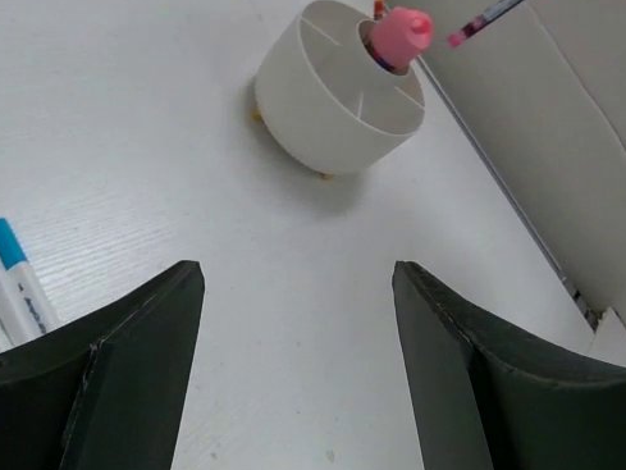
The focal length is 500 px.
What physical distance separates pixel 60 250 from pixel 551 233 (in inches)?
26.73

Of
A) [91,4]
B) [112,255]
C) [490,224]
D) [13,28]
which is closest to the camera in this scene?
[112,255]

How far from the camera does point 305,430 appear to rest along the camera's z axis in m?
0.364

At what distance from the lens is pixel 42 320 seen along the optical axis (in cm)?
28.5

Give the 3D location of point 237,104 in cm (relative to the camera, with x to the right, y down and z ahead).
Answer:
(-7.0, -12.1, 46.1)

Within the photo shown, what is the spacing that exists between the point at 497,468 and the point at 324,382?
1.099ft

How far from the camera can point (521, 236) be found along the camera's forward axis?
26.83 inches

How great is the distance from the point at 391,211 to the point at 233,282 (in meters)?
0.216

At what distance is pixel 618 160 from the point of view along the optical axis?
2.172ft

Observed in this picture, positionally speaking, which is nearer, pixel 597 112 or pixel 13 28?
pixel 13 28

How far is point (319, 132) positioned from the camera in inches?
16.68

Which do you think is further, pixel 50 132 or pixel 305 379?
pixel 305 379

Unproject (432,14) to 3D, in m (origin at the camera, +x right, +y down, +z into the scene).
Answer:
(0.181, -0.336, 0.747)

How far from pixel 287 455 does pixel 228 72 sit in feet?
1.103

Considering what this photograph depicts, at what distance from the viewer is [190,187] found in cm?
39.2

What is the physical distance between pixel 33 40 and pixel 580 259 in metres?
0.735

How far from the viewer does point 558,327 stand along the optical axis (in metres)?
0.635

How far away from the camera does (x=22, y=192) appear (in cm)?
31.5

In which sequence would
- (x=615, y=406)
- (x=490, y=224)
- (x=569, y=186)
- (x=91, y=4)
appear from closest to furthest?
(x=615, y=406) < (x=91, y=4) < (x=490, y=224) < (x=569, y=186)

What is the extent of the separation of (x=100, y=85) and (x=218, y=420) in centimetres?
26.3

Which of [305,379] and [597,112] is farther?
[597,112]

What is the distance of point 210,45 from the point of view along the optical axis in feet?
1.551

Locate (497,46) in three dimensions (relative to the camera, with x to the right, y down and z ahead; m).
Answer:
(0.265, -0.270, 0.704)
